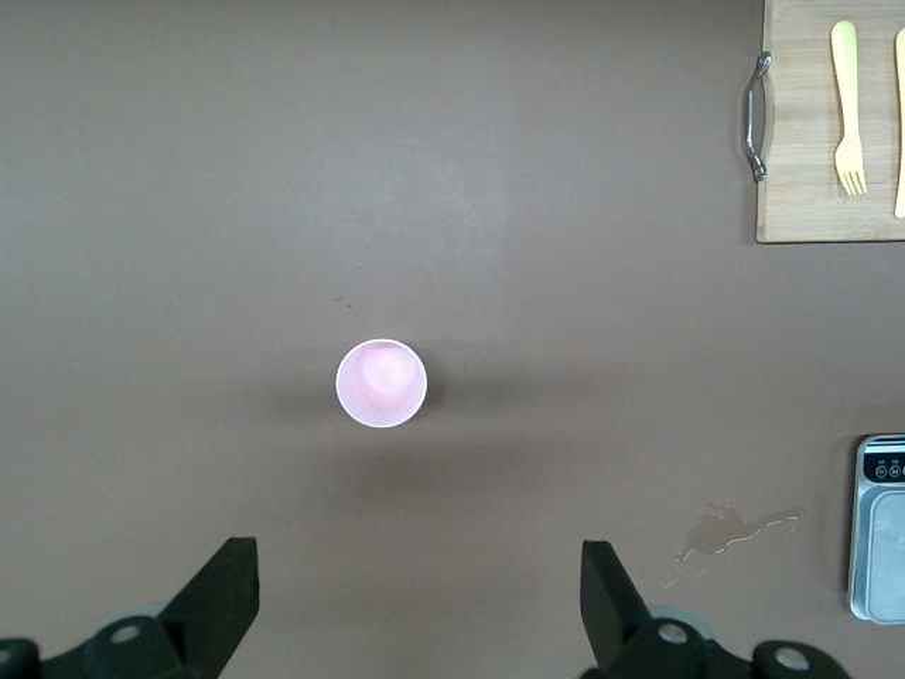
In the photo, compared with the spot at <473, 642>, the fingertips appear higher.
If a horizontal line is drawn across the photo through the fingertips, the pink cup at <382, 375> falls above it.
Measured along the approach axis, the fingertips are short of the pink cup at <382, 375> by 37.6 centimeters.
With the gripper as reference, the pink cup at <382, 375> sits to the left.
